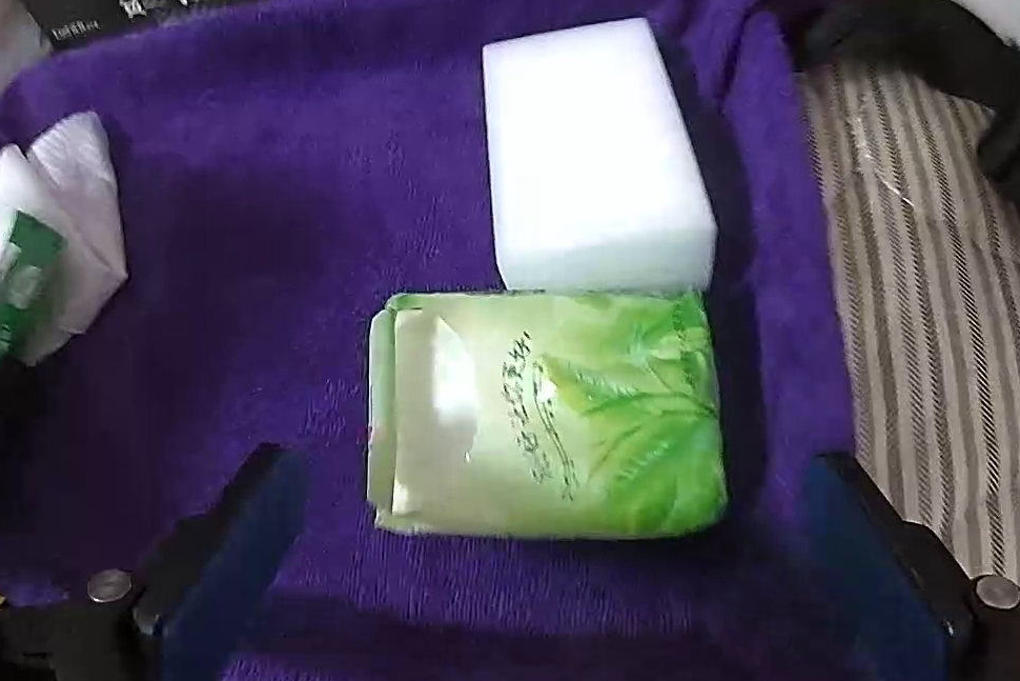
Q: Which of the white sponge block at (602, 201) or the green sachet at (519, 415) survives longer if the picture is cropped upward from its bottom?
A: the white sponge block
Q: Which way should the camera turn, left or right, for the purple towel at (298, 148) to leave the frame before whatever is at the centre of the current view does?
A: right
